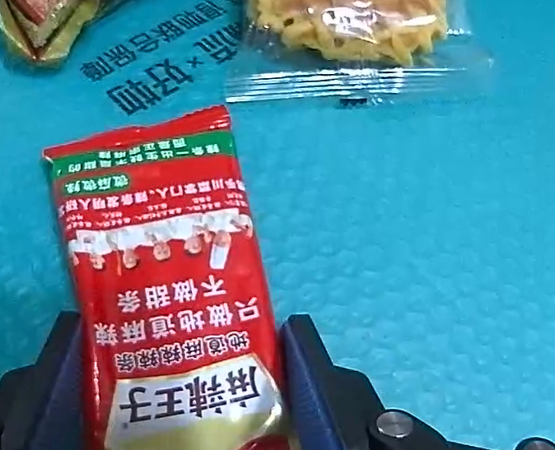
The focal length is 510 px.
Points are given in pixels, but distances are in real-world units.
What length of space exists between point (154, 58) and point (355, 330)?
11.8cm

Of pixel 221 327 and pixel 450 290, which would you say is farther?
pixel 450 290

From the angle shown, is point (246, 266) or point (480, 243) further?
point (480, 243)

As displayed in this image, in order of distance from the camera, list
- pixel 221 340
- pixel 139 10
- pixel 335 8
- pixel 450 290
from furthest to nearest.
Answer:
pixel 139 10 → pixel 335 8 → pixel 450 290 → pixel 221 340

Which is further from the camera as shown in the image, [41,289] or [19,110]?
[19,110]

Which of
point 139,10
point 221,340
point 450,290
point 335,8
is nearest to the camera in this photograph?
point 221,340

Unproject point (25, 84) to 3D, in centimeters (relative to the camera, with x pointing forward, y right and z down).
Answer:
(16.1, -9.0, -5.1)

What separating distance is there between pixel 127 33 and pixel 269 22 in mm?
57

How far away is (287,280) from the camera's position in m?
0.137

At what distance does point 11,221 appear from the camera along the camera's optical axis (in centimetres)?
13.4

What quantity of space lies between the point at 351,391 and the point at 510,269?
83 mm

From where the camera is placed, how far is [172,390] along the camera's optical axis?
0.355 ft

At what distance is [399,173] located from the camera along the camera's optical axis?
16.1cm

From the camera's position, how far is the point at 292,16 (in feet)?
0.533

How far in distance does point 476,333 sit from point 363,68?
9.8 cm

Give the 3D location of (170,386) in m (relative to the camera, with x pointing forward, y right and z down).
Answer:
(0.109, -0.023, 0.037)

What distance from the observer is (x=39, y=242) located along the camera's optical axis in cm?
13.2

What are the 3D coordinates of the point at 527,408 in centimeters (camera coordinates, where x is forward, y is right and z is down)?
(12.6, 7.3, 5.2)

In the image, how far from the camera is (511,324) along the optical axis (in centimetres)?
13.9

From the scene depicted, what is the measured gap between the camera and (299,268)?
140mm

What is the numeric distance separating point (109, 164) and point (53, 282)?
36 mm

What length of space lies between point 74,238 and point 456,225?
11.3cm

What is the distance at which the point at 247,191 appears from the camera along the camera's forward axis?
0.150m
